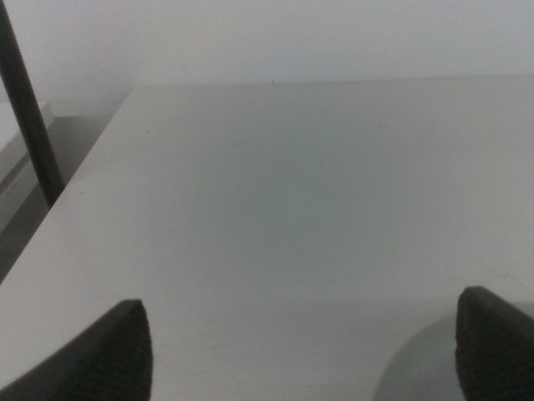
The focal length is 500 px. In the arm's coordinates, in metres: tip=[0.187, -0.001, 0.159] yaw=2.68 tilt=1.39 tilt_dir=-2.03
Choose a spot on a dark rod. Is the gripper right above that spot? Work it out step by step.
Dark rod: pixel (20, 78)
Spot straight below the gripper: below the picture
Error right in the picture ≈ -0.214 m
Error up in the picture ≈ 0.305 m
Picture right, in the arm's axes = (cos(yaw), sin(yaw)) = (cos(2.68), sin(2.68)) = (-0.895, 0.445)
Picture up, in the arm's axes = (-sin(yaw), cos(yaw)) = (-0.445, -0.895)
Move = error right · picture right + error up · picture up = -0.214 · (-0.895, 0.445) + 0.305 · (-0.445, -0.895) = (0.056, -0.368) m
Target = tip + move = (0.187, -0.001) + (0.056, -0.368) = (0.243, -0.369) m
Length of the move = √(0.056² + (-0.368)²) = 0.372 m
Lined up (within 0.02 m)? 0.372 ≥ 0.02, so no
